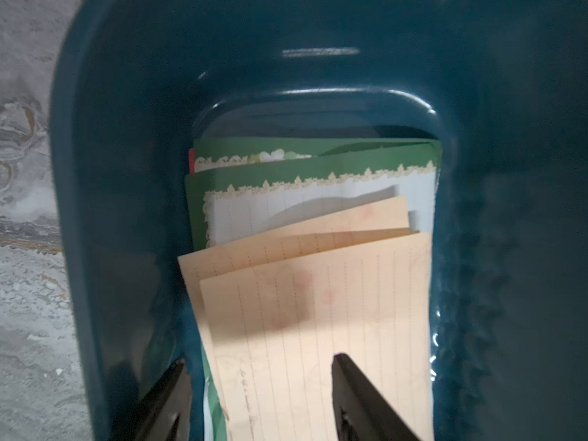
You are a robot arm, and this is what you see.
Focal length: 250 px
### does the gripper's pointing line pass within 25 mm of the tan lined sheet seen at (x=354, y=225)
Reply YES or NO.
NO

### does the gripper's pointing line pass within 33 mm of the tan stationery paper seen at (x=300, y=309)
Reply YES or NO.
YES

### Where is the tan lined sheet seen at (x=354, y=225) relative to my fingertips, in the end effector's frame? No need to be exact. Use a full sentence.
Using the gripper's own axes, the move from the fingertips to the tan lined sheet seen at (x=354, y=225) is 4 cm right, 4 cm up and 3 cm forward.

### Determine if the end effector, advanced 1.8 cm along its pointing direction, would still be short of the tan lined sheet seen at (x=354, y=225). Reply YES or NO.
YES

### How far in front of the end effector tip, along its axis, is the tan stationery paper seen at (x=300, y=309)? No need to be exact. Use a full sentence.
Depth-wise, along the approach, the tan stationery paper seen at (x=300, y=309) lies in front of the fingers by 2 cm.

